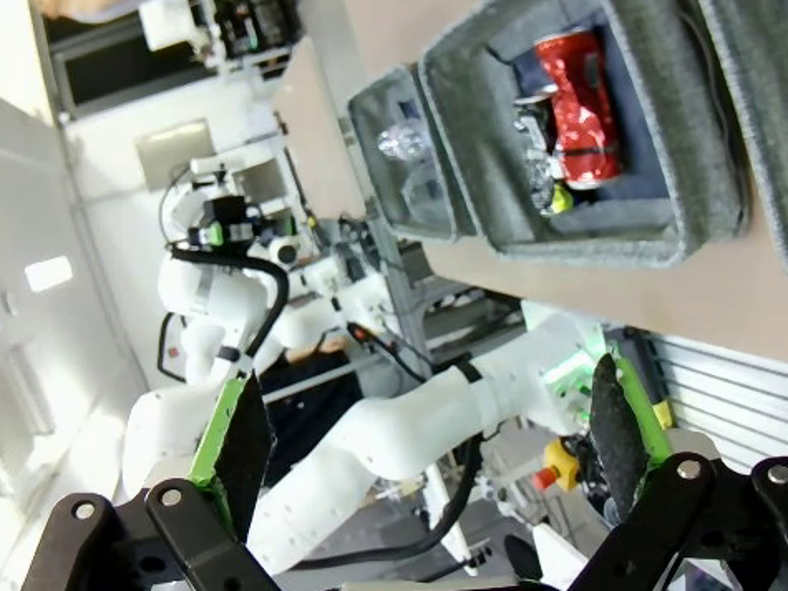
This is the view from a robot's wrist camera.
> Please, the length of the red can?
approximately 12.5 cm
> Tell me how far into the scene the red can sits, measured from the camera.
approximately 45.2 cm
